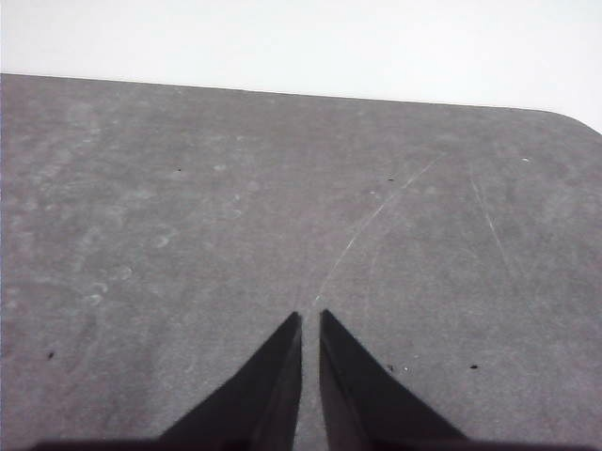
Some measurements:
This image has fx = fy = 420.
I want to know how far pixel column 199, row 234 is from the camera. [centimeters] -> 34.9 centimeters.
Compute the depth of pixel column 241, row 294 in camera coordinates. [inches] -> 11.7 inches.
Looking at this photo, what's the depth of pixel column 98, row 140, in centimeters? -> 47.7 centimeters.
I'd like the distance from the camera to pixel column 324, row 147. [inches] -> 20.4 inches.
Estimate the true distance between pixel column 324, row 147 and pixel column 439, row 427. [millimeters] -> 468 millimeters.
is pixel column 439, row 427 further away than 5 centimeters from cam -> Yes.
